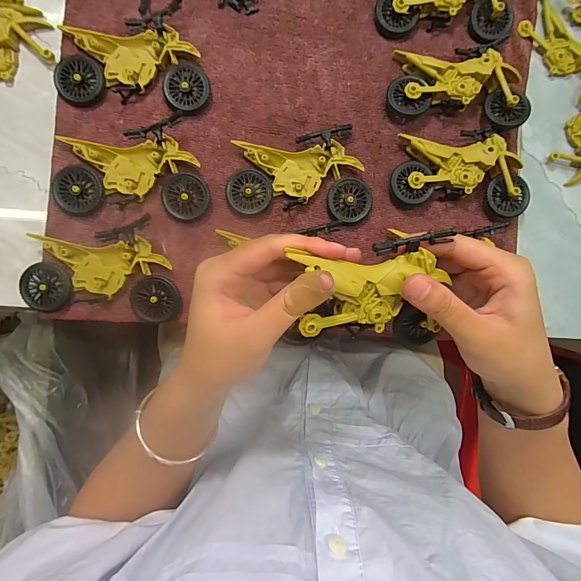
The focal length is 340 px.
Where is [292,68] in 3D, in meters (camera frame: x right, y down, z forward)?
(0.003, -0.190, 0.288)

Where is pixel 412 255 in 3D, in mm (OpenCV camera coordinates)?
(72, -21, 197)

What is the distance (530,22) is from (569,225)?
0.186m

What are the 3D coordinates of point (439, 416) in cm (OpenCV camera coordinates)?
(18.3, 15.4, 41.0)

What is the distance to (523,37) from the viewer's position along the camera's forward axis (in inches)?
11.43

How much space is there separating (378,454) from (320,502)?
99 millimetres

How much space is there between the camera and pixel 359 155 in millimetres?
288

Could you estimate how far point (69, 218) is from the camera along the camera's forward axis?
11.08 inches

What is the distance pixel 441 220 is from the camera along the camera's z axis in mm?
290

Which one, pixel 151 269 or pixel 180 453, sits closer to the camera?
pixel 180 453

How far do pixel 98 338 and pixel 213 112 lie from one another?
1.156 feet

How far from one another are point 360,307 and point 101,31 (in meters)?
0.303

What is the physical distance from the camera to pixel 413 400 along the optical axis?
15.94 inches

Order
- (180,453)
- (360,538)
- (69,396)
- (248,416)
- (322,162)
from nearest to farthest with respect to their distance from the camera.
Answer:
(360,538), (180,453), (322,162), (248,416), (69,396)

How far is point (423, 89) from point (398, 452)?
31.1 cm

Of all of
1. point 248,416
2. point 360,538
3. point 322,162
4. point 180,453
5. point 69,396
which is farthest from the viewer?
point 69,396

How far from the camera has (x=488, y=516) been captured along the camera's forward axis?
232mm

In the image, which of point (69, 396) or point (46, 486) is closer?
point (46, 486)

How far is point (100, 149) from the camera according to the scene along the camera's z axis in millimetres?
277

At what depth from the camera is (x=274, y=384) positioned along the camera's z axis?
1.283 feet

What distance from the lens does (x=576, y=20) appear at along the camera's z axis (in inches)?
11.49

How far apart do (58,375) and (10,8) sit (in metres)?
0.342
